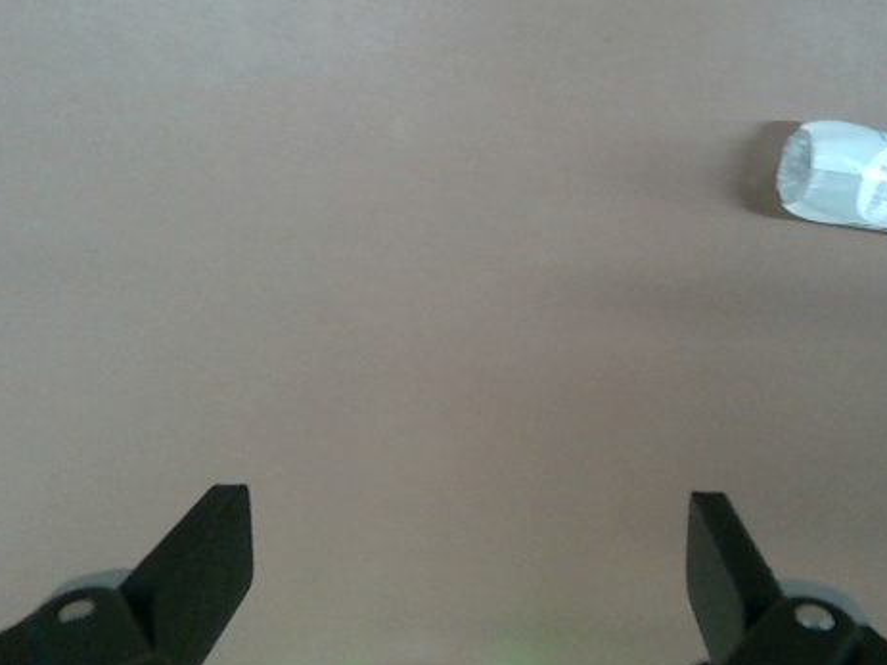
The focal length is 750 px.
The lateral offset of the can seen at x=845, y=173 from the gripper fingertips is 24 centimetres right.
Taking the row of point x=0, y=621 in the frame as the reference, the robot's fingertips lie above it.
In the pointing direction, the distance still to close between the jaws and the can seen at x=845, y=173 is 37 centimetres.
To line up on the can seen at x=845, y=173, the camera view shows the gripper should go up.
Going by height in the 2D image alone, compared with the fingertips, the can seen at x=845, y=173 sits higher.
